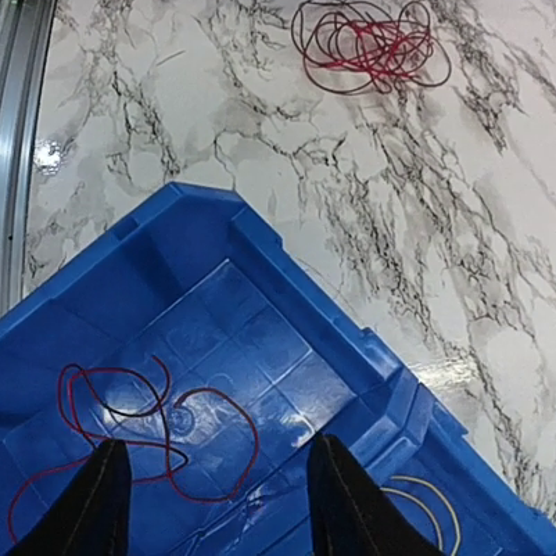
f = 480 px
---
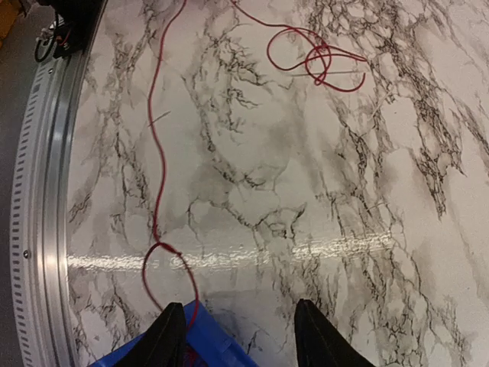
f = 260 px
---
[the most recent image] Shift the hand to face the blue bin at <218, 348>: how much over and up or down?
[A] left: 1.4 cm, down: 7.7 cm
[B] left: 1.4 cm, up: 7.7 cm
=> A
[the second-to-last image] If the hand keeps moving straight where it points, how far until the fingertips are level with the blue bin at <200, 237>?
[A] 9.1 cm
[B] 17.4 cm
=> B
